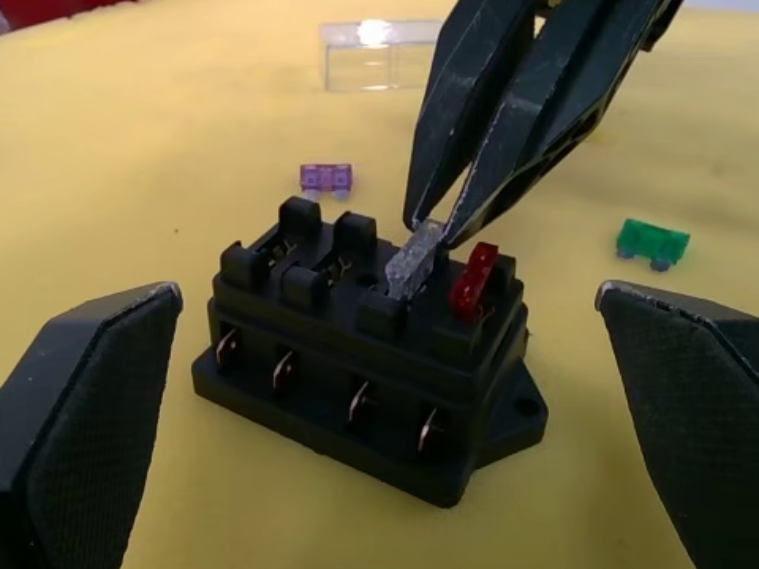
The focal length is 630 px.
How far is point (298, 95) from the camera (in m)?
0.304
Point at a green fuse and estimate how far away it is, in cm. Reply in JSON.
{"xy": [653, 244], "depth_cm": 18.7}
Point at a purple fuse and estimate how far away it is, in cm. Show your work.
Position in the image: (329, 177)
Endpoints: (301, 180), (351, 180)
Size in pixels = 351 − 301 = 50 px
Real size ≈ 1.8 cm
Depth = focal length × real size ÷ size in pixels = 630 × 1.8 ÷ 50 = 22.7 cm
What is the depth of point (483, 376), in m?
0.119
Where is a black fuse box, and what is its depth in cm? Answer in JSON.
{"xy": [362, 367], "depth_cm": 12.5}
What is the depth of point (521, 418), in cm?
13.1
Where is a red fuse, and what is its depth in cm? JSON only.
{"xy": [470, 280], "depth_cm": 12.1}
